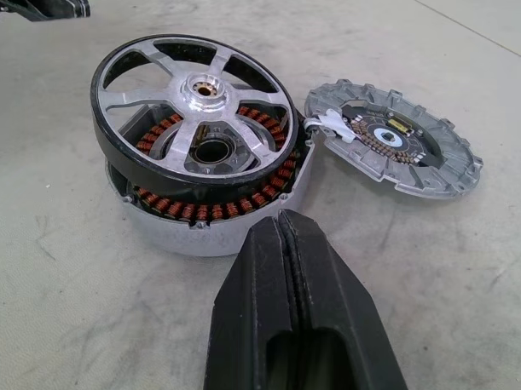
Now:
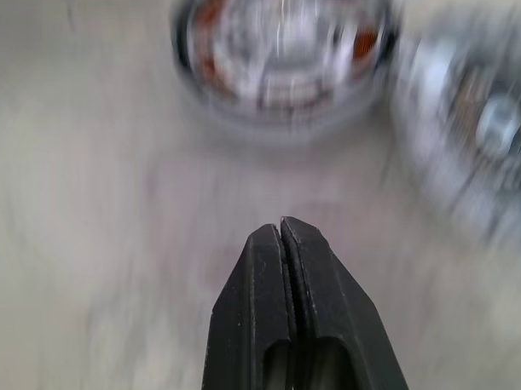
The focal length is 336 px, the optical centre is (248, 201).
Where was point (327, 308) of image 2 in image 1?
on the gripper
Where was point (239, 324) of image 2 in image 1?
on the gripper
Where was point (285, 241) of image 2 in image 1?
on the gripper
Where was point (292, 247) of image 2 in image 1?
on the gripper
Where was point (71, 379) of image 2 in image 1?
out of view
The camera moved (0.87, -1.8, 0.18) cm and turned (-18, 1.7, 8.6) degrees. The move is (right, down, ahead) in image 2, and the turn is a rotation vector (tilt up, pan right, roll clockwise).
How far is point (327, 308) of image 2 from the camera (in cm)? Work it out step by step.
Match in image 1: it moves with the camera, so can't triangulate
Depth by eye ≈ 6.1 cm
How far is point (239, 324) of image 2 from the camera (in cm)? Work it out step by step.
Match in image 1: it moves with the camera, so can't triangulate
Depth by eye ≈ 6.1 cm
